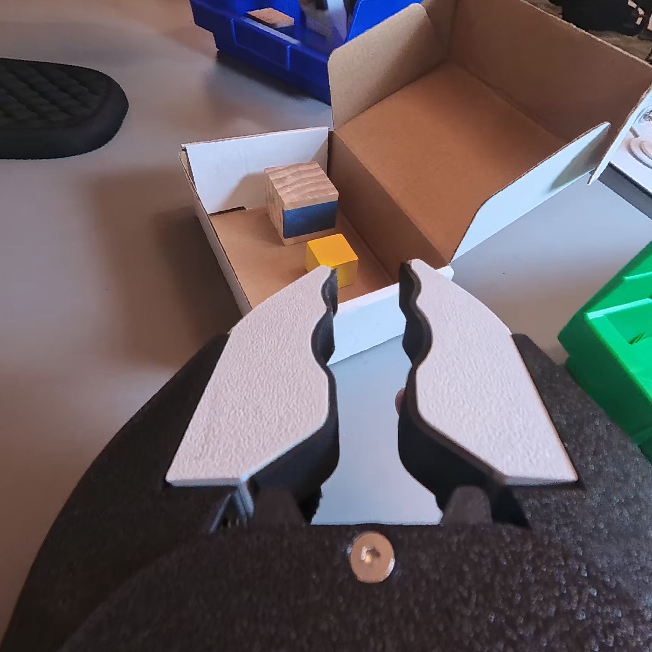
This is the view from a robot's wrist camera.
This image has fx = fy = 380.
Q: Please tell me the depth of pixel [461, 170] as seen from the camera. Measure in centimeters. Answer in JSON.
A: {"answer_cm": 21.6}
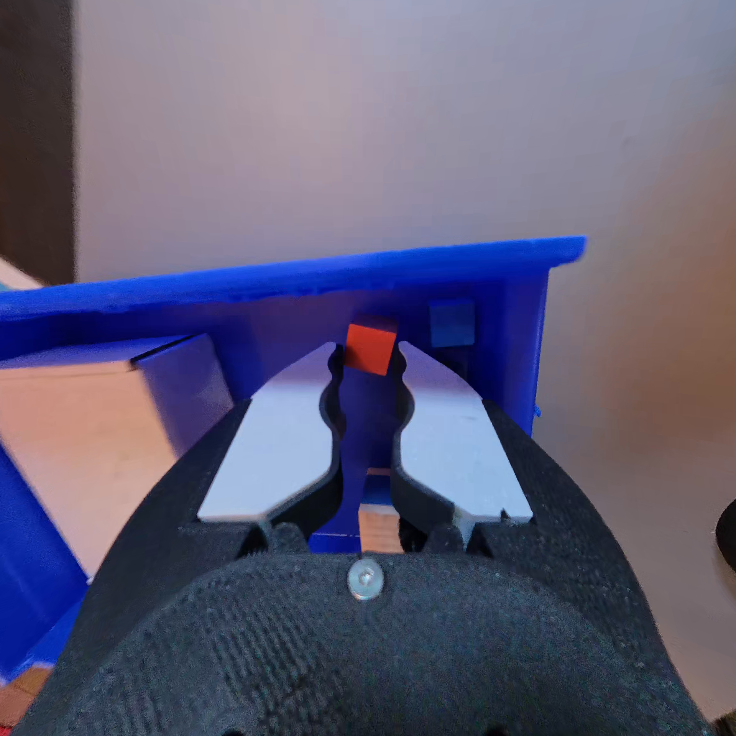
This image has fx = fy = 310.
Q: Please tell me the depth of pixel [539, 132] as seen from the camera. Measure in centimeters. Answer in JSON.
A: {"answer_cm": 13.2}
